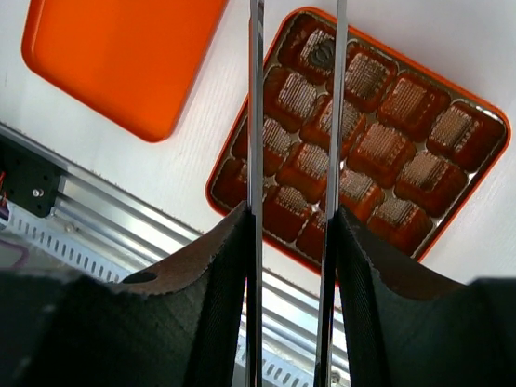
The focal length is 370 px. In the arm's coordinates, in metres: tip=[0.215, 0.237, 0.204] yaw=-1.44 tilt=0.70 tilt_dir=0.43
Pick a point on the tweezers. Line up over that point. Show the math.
Tweezers: at (255, 290)
Spot straight below the gripper: (346, 142)
Offset right in the image ≈ -0.006 m
Offset up in the image ≈ -0.021 m
Image right, in the arm's axes = (cos(yaw), sin(yaw)) = (cos(-1.44), sin(-1.44)) = (0.130, -0.991)
Image up, in the arm's axes = (-sin(yaw), cos(yaw)) = (0.991, 0.130)
Move = offset right · image right + offset up · image up = -0.006 · (0.130, -0.991) + (-0.021) · (0.991, 0.130) = (-0.022, 0.003) m
New position = tip + move = (0.215, 0.237) + (-0.022, 0.003) = (0.193, 0.240) m
Length of the move = √((-0.022)² + 0.003²) = 0.022 m
Lined up to begin with (within 0.02 m)? 0.022 ≥ 0.02, so no
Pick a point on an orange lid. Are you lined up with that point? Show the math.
Orange lid: at (123, 20)
Spot straight below the gripper: (346, 142)
Offset right in the image ≈ -0.219 m
Offset up in the image ≈ 0.111 m
Image right, in the arm's axes = (cos(yaw), sin(yaw)) = (cos(-1.44), sin(-1.44)) = (0.130, -0.991)
Image up, in the arm's axes = (-sin(yaw), cos(yaw)) = (0.991, 0.130)
Move = offset right · image right + offset up · image up = -0.219 · (0.130, -0.991) + 0.111 · (0.991, 0.130) = (0.082, 0.231) m
New position = tip + move = (0.215, 0.237) + (0.082, 0.231) = (0.297, 0.468) m
Length of the move = √(0.082² + 0.231²) = 0.245 m
Lined up (within 0.02 m)? 0.245 ≥ 0.02, so no
